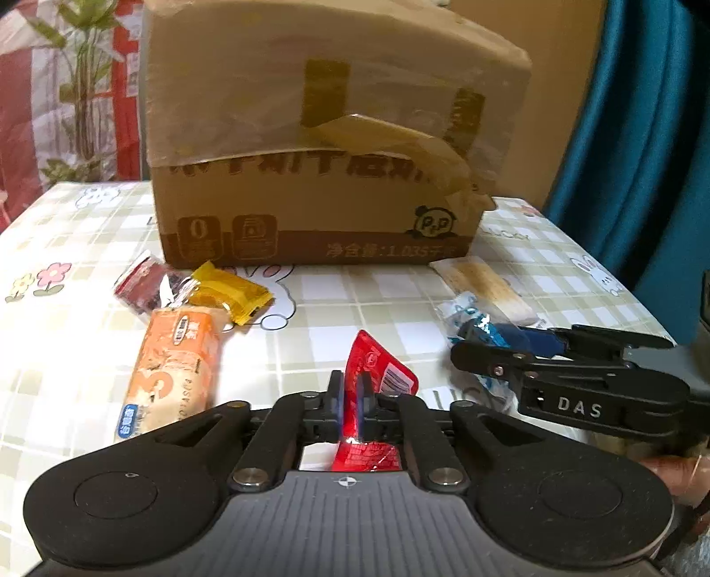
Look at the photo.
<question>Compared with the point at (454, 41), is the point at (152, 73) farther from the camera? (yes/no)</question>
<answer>no</answer>
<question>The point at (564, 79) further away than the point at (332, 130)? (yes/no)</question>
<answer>yes</answer>
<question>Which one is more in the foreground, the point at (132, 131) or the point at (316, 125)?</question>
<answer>point at (316, 125)</answer>
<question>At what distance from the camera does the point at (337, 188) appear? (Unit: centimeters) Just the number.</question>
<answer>24.8</answer>
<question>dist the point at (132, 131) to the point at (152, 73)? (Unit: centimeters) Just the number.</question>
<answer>94.9</answer>
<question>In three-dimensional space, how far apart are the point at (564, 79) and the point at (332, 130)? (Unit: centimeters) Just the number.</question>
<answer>61.7</answer>
